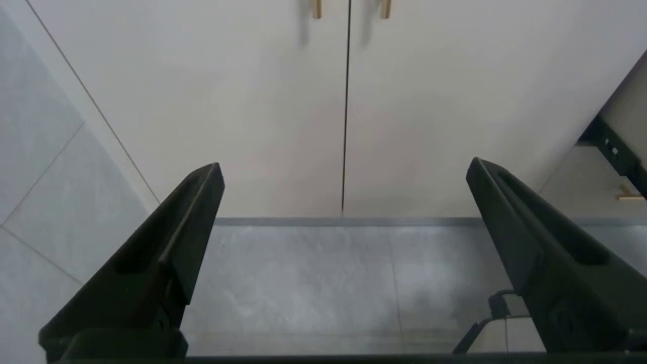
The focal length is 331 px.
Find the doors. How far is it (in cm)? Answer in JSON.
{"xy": [456, 91], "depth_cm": 48.7}
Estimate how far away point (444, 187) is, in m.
0.656
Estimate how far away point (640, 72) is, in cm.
46.9
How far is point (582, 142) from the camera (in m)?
0.568
